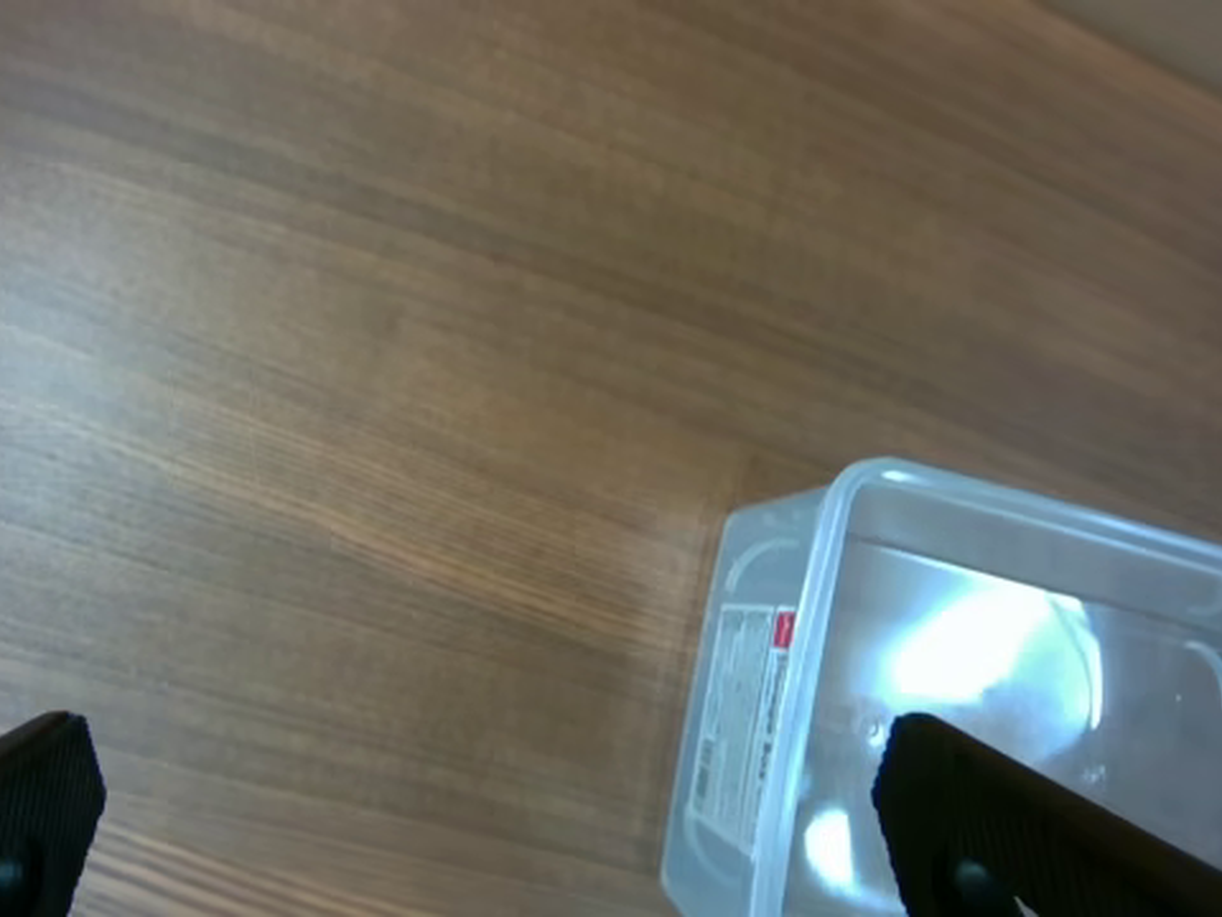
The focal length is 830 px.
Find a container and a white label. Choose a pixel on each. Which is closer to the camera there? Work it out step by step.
Container: at (938, 594), depth ~ 37.0 cm
White label: at (757, 625), depth ~ 28.5 cm
Comparison: 28.5 < 37.0
Closer: white label
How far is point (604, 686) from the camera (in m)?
0.339
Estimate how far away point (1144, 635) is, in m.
0.392
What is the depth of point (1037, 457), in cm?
39.3
